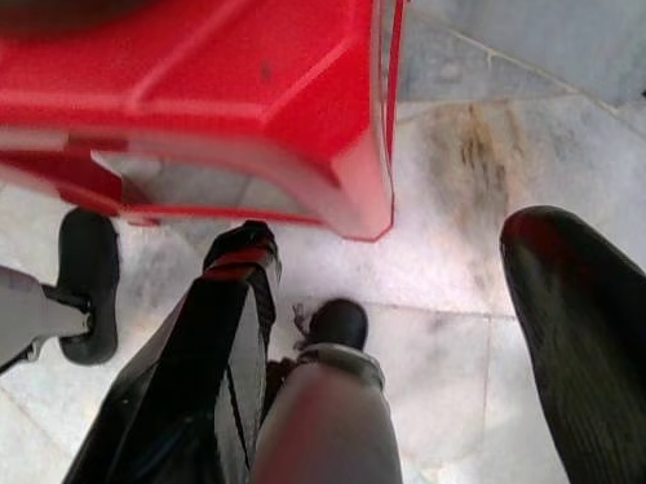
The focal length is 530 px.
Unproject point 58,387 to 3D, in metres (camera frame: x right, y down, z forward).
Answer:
(-0.340, 0.188, 0.676)

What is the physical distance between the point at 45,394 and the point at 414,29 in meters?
0.650

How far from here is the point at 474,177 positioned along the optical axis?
61.8 centimetres

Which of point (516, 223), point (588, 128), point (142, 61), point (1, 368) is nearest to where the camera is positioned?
point (516, 223)

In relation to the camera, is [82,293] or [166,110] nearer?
[166,110]

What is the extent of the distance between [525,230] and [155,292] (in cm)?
62.4

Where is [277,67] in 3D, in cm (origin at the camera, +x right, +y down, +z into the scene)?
(-1.5, -5.8, 17.7)

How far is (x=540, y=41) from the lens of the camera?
603mm

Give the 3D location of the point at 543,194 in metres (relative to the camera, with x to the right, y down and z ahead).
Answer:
(0.260, -0.056, 0.610)

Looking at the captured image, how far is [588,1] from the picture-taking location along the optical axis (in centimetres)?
59.5

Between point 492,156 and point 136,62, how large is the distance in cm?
51.0

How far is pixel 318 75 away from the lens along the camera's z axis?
175mm

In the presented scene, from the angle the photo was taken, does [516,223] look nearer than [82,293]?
Yes

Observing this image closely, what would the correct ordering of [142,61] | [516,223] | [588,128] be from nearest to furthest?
[516,223] → [142,61] → [588,128]

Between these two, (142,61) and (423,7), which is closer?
(142,61)

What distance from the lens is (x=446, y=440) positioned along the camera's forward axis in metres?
0.624

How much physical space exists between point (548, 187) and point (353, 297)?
26.5 centimetres

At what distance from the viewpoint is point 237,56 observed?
178mm

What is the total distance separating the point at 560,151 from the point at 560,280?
1.942 feet

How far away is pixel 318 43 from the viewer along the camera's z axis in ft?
0.572

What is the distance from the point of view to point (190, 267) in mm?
658

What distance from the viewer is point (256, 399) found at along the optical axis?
0.251 feet

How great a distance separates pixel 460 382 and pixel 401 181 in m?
0.253
